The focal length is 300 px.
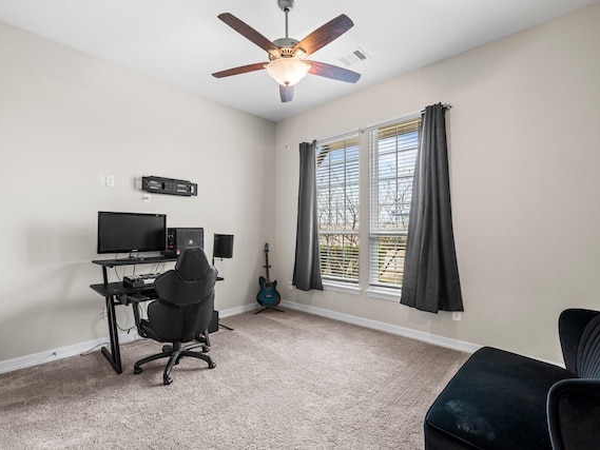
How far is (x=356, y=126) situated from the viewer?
396 centimetres

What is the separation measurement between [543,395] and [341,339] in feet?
7.11

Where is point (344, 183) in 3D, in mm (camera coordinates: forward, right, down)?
(4165, 607, -563)

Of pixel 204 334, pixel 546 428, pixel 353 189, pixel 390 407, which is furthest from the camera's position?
pixel 353 189

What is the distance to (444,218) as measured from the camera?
3.10 metres

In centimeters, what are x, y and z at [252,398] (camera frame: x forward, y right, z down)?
(220, -34, 126)

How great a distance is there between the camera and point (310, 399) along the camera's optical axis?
7.20ft

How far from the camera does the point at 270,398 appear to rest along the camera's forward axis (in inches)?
86.7

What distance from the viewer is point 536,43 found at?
268 centimetres

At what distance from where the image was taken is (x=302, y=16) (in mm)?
2529

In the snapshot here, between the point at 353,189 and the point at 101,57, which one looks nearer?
the point at 101,57

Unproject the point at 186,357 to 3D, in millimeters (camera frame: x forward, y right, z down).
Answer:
(2901, -1083, 1265)

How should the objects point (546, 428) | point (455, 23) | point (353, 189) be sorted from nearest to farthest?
point (546, 428) → point (455, 23) → point (353, 189)

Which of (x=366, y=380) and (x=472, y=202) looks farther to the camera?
(x=472, y=202)

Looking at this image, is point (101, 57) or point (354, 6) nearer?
point (354, 6)

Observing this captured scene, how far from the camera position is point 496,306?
9.43 feet

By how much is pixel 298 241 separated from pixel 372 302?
134 cm

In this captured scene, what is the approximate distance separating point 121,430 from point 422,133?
11.8 feet

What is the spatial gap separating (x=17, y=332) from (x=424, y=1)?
4.39m

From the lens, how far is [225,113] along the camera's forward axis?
431cm

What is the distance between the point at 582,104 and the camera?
2466mm

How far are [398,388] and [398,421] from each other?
1.37 ft

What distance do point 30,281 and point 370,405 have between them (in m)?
3.09
